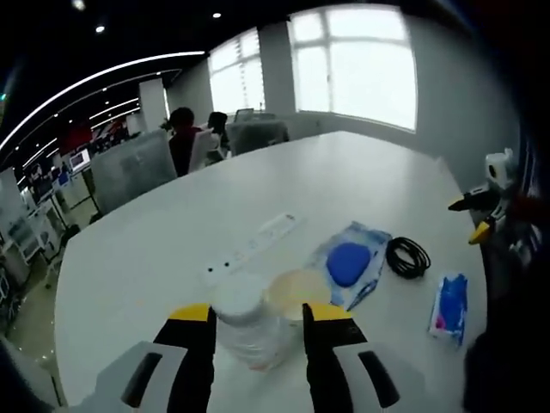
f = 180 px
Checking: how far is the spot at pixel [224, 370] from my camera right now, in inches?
The spot at pixel [224, 370] sits about 7.1 inches away.
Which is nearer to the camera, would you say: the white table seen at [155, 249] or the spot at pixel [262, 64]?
The nearer one is the white table seen at [155, 249].
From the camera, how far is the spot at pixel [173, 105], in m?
Maybe 4.995 meters.
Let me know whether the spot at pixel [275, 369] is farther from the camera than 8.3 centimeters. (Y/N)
Y.
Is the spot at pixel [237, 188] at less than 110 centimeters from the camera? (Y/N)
Y.
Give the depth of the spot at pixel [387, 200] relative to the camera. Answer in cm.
I'd say 48.4 centimeters.
